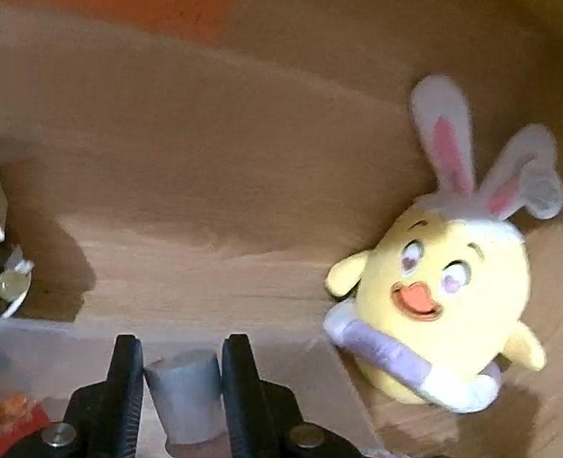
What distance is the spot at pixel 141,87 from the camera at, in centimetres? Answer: Measured from the camera, the spot at pixel 141,87 is 26.9 centimetres away.
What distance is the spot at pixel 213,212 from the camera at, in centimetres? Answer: Measured from the camera, the spot at pixel 213,212 is 35.3 centimetres away.
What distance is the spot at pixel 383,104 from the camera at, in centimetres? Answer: Measured from the camera, the spot at pixel 383,104 is 35.5 centimetres away.
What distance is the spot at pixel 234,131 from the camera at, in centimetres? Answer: Measured from the camera, the spot at pixel 234,131 is 31.7 centimetres away.
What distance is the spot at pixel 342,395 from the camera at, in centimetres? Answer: Measured from the camera, the spot at pixel 342,395 is 27.7 centimetres away.
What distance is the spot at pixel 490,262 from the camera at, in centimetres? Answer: Measured from the camera, the spot at pixel 490,262 is 33.6 centimetres away.
